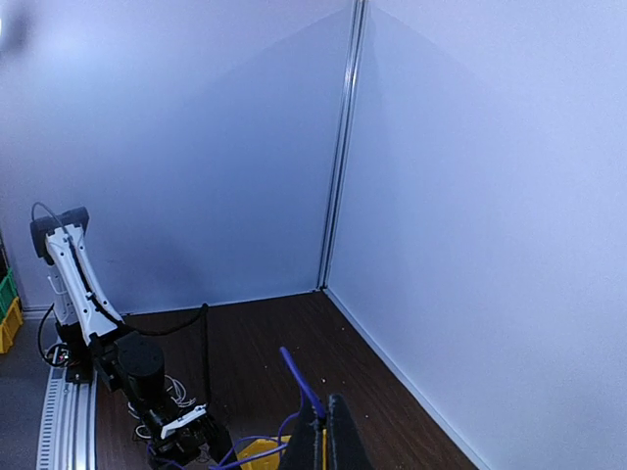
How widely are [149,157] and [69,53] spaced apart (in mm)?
350

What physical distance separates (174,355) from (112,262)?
0.32 meters

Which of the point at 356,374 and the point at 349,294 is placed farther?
the point at 349,294

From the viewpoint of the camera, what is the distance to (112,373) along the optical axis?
14.20 inches

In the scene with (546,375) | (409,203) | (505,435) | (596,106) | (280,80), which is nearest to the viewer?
(596,106)

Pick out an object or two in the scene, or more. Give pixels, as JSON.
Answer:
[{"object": "purple cable", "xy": [300, 380]}]

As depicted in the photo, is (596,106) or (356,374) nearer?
(596,106)

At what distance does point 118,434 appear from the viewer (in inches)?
19.32

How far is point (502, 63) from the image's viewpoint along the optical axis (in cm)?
48.2

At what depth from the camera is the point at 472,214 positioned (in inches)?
23.34

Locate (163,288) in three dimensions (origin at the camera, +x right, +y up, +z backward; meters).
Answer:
(-0.462, -0.165, -0.908)

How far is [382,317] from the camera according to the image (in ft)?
2.86

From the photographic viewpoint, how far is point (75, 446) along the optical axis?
427mm

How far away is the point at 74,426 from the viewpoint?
46.7 cm

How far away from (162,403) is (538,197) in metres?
0.63

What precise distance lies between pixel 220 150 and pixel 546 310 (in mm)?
817

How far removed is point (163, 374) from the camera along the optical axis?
0.35 meters

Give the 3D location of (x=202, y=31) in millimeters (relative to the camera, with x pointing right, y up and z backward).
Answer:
(-286, 496, -682)
